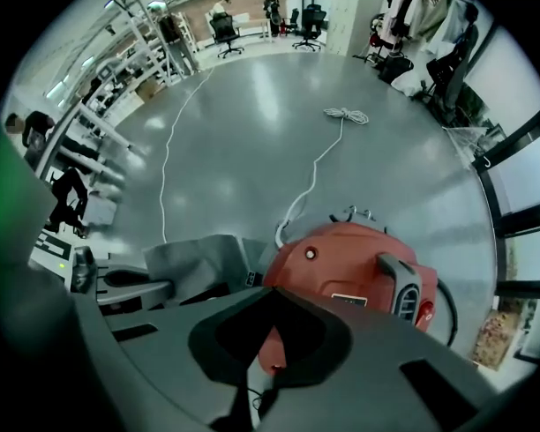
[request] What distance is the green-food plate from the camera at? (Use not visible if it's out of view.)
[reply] not visible
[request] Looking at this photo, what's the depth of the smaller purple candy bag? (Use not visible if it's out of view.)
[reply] not visible
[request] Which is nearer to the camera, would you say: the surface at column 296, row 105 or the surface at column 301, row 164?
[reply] the surface at column 301, row 164
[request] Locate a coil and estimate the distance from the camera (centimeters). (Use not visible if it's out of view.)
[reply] column 347, row 115, 65.2 cm
